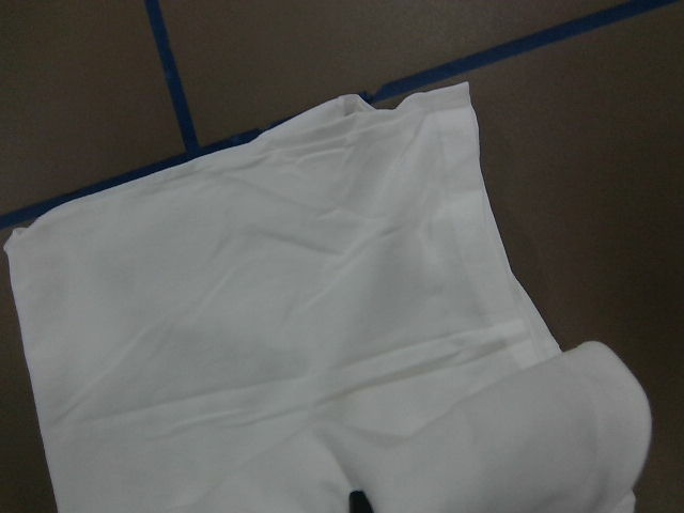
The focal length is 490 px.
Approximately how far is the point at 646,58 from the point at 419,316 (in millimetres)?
216

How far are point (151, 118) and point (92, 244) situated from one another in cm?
9.6

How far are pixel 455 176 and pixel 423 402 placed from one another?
5.54 inches

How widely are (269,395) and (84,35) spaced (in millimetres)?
287

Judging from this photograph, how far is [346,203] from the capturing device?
31.8 cm

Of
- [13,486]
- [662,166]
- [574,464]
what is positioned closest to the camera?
[574,464]

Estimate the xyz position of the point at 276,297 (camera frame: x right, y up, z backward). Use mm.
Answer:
(-43, -27, -316)

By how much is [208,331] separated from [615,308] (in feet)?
0.823

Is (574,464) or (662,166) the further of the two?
(662,166)

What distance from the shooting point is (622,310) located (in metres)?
0.295

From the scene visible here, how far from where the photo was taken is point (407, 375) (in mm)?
302

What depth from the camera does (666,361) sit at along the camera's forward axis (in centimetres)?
29.0

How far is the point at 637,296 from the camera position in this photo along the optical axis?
0.295 meters

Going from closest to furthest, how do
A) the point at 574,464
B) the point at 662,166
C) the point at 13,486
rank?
the point at 574,464 < the point at 662,166 < the point at 13,486

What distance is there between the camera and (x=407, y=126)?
1.045 ft

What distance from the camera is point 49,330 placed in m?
0.335

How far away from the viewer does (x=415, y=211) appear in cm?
31.1

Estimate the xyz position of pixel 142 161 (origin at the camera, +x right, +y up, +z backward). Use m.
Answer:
(-0.138, 0.064, -0.339)

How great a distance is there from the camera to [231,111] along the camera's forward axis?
33.6 centimetres

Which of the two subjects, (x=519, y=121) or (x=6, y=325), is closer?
(x=519, y=121)

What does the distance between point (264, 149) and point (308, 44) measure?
0.078 m

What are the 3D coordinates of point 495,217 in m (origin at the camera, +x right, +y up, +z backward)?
(0.095, 0.023, -0.308)

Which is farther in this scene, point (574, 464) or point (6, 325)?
point (6, 325)
